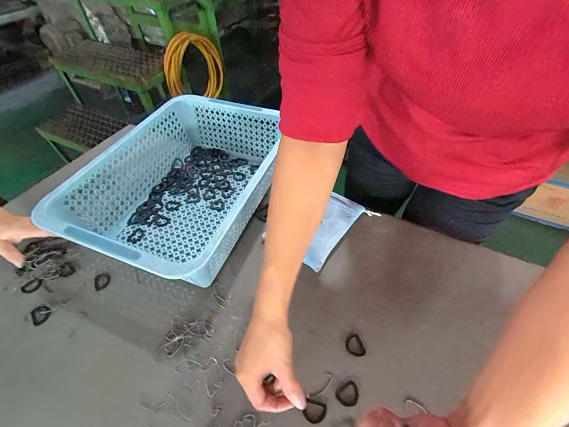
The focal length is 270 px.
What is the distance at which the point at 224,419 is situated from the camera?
32.6cm

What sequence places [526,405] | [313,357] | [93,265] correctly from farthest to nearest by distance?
[93,265] > [313,357] > [526,405]

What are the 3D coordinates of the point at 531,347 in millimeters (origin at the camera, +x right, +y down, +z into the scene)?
(207, 112, 228)

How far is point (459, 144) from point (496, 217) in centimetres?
19.6

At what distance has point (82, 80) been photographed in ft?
5.102

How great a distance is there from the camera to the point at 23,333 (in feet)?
1.299

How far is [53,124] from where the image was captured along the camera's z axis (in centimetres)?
140.6

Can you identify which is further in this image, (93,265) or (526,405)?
(93,265)

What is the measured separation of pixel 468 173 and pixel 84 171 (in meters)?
0.598

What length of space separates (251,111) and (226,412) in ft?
1.701

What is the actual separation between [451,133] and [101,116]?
1.976 meters

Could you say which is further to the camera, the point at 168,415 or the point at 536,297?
the point at 168,415

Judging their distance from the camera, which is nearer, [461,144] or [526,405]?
[526,405]

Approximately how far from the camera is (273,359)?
293 mm

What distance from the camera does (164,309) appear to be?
42.0 centimetres

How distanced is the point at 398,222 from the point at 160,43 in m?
2.357

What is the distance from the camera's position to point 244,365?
0.299 meters

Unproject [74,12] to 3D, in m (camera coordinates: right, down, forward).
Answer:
(-1.570, -1.507, 2.034)

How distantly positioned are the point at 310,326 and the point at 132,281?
29.9 cm

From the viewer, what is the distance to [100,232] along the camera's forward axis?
49.4 centimetres

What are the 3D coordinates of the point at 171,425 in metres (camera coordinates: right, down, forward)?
(-0.136, 0.253, 0.325)

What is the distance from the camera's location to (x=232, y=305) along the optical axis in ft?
1.369

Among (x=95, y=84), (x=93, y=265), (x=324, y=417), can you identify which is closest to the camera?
(x=324, y=417)
